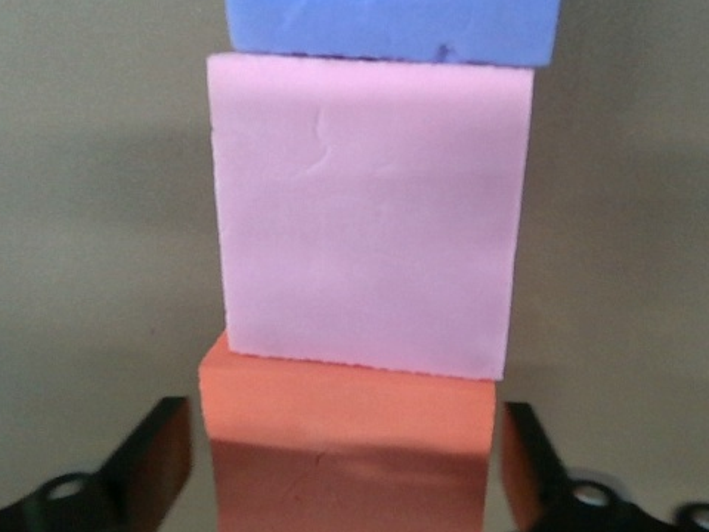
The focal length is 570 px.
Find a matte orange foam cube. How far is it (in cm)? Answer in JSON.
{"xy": [346, 470], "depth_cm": 13.0}
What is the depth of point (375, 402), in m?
0.123
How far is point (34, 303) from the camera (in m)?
0.203
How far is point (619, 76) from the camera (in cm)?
14.7
